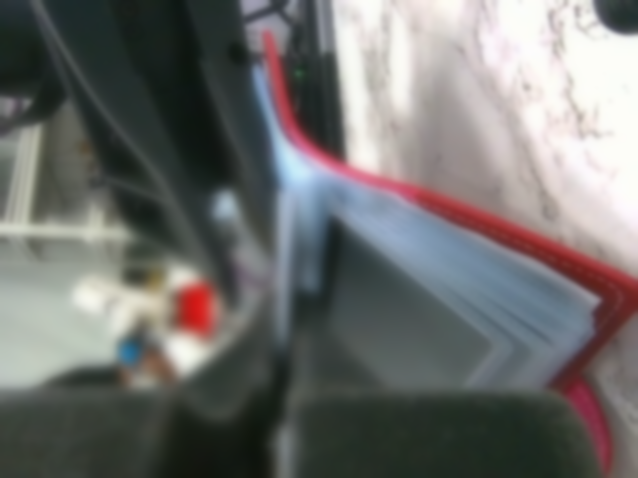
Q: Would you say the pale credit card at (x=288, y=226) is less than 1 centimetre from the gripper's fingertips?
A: no
